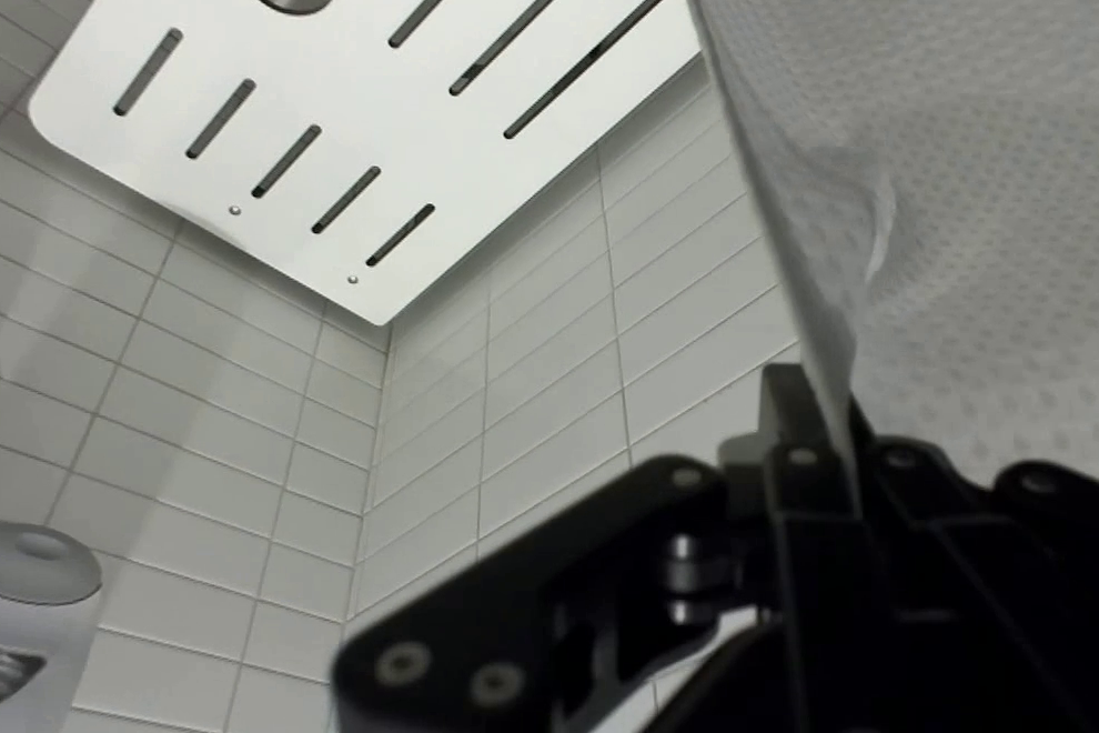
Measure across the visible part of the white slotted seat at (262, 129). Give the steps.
Real span ~ 72.7 cm
Edge pixels: (36, 129), (611, 129)
Span in the image = 611 - 36 = 575 px
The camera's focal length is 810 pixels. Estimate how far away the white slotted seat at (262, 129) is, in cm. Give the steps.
Depth = focal length * real span / span in the image = 810 * 72.7 / 575 = 102.4 cm
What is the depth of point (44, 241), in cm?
100.8
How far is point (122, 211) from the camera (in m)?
1.113
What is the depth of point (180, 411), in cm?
102.5
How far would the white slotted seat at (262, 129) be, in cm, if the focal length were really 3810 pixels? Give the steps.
Depth = focal length * real span / span in the image = 3810 * 72.7 / 575 = 481.7 cm
